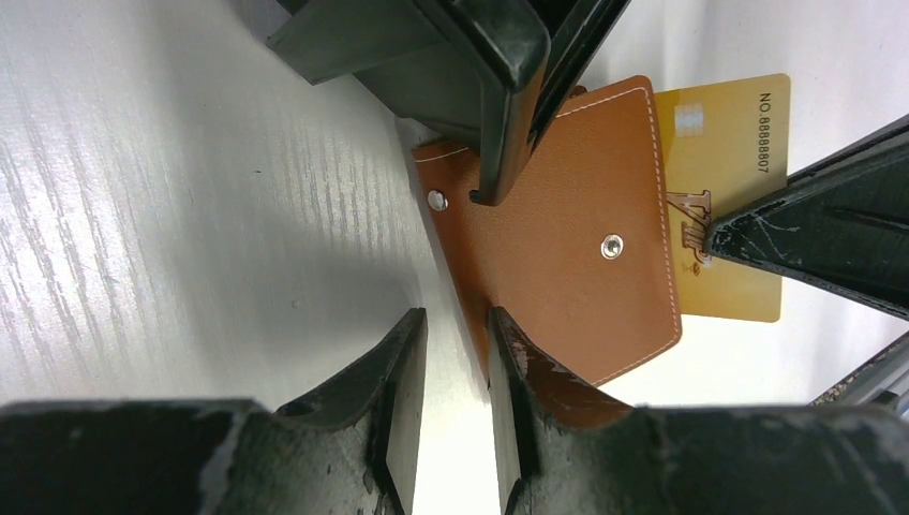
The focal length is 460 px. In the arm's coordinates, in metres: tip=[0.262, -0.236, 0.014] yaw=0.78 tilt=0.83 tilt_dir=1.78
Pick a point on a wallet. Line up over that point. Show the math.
Wallet: pixel (556, 256)
Spot straight below the gripper: (454, 315)
Error right in the picture ≈ 0.030 m
Error up in the picture ≈ 0.019 m
Picture right, in the arm's axes = (cos(yaw), sin(yaw)) = (cos(0.78), sin(0.78)) = (0.711, 0.703)
Picture up, in the arm's axes = (-sin(yaw), cos(yaw)) = (-0.703, 0.711)
Move = error right * picture right + error up * picture up = 0.030 * (0.711, 0.703) + 0.019 * (-0.703, 0.711) = (0.008, 0.035) m
Target = tip + move = (0.262, -0.236) + (0.008, 0.035) = (0.270, -0.201) m
Distance to move = sqrt(0.008^2 + 0.035^2) = 0.036 m
Already lined up (within 0.02 m)? 0.036 >= 0.02, so no
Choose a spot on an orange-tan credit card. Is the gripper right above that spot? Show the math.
Orange-tan credit card: pixel (724, 120)
Spot straight below the gripper: (454, 315)
Error right in the picture ≈ 0.077 m
Error up in the picture ≈ 0.061 m
Picture right, in the arm's axes = (cos(yaw), sin(yaw)) = (cos(0.78), sin(0.78)) = (0.711, 0.703)
Picture up, in the arm's axes = (-sin(yaw), cos(yaw)) = (-0.703, 0.711)
Move = error right * picture right + error up * picture up = 0.077 * (0.711, 0.703) + 0.061 * (-0.703, 0.711) = (0.012, 0.098) m
Target = tip + move = (0.262, -0.236) + (0.012, 0.098) = (0.274, -0.138) m
Distance to move = sqrt(0.012^2 + 0.098^2) = 0.099 m
Lined up (within 0.02 m)? 0.099 >= 0.02, so no
